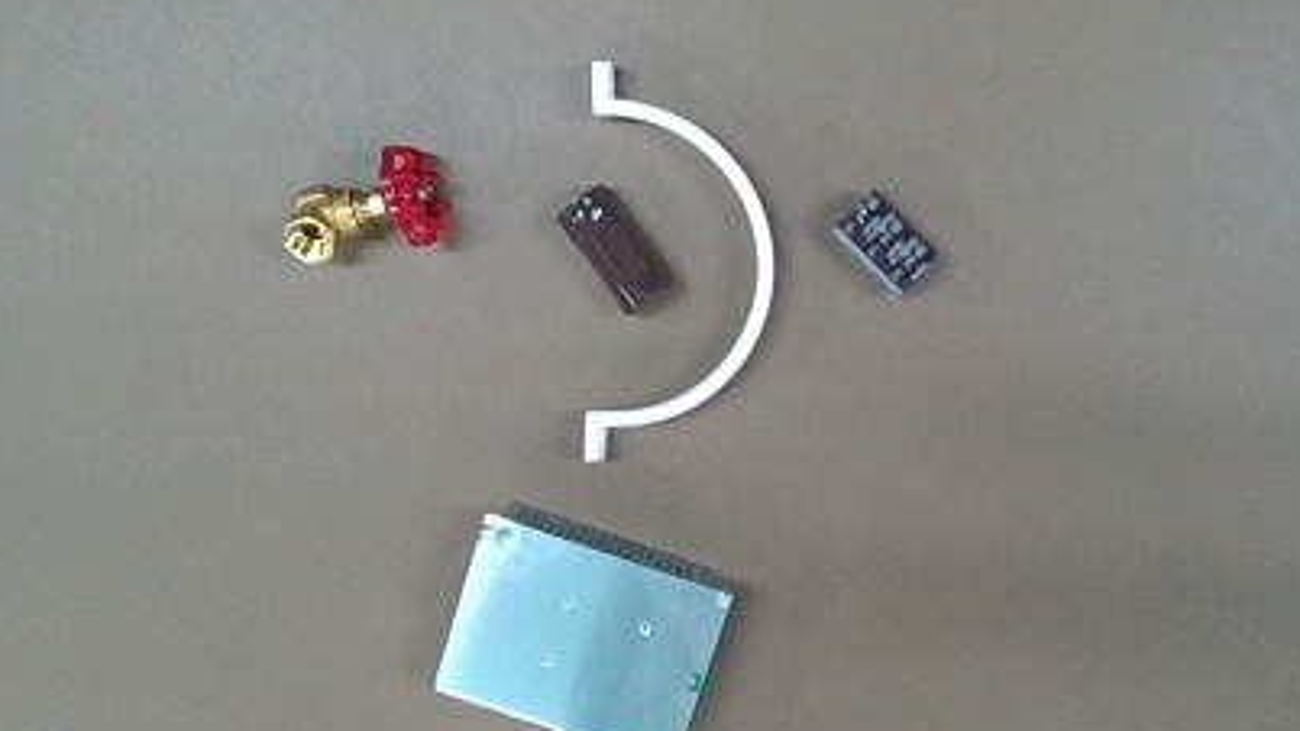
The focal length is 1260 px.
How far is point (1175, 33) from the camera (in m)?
0.614
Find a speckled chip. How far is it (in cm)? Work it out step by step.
Position in the image: (877, 237)
Endpoints: (853, 211), (919, 278)
Apparent span = sqrt((919 - 853)^2 + (278 - 211)^2) = 94 px
Actual span ≈ 4.6 cm
Depth = focal length * actual span / apparent span = 1260 * 4.6 / 94 = 61.7 cm
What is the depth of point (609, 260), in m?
0.618
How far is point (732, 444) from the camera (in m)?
0.650
